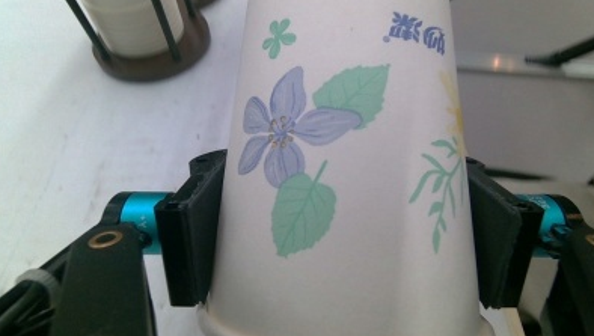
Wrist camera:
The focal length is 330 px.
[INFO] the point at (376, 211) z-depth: 6.8cm
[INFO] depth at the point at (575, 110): 107.1cm
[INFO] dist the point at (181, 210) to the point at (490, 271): 7.5cm
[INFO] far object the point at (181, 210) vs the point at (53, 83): the point at (53, 83)
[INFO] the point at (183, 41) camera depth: 30.4cm
